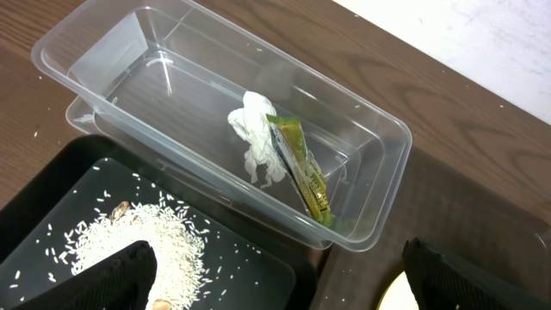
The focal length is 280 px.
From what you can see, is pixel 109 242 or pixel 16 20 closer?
pixel 109 242

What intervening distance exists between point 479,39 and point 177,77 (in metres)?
0.44

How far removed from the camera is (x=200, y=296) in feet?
0.90

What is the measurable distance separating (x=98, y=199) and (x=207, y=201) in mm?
111

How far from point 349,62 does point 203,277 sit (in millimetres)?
355

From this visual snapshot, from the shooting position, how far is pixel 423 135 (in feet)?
1.33

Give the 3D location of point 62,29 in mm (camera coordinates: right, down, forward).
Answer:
(-184, -108, 236)

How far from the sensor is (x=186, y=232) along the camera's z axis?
29.1cm

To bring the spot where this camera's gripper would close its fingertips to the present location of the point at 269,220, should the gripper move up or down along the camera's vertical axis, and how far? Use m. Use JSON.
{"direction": "down", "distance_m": 0.037}

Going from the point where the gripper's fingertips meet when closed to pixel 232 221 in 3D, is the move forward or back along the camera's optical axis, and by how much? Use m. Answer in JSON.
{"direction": "forward", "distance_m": 0.203}

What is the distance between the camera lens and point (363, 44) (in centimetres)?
44.8

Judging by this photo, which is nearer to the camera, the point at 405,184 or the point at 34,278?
the point at 34,278

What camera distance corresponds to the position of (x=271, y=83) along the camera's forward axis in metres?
0.32

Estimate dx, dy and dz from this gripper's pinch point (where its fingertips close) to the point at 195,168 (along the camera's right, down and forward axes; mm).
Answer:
(-70, -23, 148)

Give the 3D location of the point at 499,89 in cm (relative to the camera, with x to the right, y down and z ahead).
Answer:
(37.1, -11.1, 46.2)

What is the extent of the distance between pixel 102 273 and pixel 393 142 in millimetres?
263

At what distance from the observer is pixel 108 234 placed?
27.6cm

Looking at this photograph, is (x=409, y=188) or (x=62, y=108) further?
(x=409, y=188)

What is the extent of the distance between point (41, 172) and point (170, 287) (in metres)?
0.16

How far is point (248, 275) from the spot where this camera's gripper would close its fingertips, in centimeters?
21.6

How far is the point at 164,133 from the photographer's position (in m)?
0.33

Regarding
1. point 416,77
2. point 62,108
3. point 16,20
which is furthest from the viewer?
point 416,77

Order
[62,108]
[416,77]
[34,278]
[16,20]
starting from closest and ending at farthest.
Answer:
[34,278] → [62,108] → [16,20] → [416,77]

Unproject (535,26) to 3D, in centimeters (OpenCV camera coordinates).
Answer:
(34.8, -17.4, 37.4)

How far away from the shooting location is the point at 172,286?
27.1 cm

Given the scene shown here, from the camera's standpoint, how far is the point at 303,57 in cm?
41.3

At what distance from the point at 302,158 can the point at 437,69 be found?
0.32 meters
